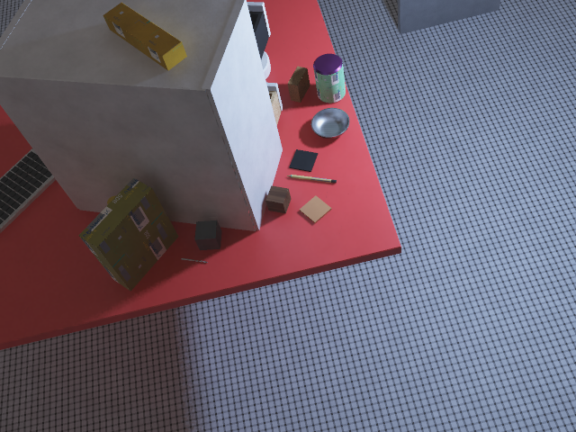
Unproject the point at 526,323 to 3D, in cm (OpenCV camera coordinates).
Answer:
(75.4, 34.1, 206.9)

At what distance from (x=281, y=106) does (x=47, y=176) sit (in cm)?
63.0

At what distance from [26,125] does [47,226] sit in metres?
0.340

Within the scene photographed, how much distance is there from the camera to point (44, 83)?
122.0cm

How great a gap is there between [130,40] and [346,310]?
1.260 metres

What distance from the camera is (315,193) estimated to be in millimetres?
1551

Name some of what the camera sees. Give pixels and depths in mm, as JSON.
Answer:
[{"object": "can", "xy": [329, 77], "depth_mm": 1620}, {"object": "tile", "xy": [315, 209], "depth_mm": 1520}]

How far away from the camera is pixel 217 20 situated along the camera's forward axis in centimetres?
123.2

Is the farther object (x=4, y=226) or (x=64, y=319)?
(x=4, y=226)

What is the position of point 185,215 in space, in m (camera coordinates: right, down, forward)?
(-0.239, -0.001, 1.529)

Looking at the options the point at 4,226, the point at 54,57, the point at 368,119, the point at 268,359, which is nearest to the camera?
the point at 54,57

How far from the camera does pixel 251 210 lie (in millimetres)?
1448

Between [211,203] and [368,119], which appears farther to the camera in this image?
[368,119]

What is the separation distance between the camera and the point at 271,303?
7.343ft

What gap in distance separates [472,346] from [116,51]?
1.420 metres

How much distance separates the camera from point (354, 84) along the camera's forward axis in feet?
8.992

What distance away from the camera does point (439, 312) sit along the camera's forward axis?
213.1cm

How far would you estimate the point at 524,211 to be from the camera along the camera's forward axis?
2291 mm
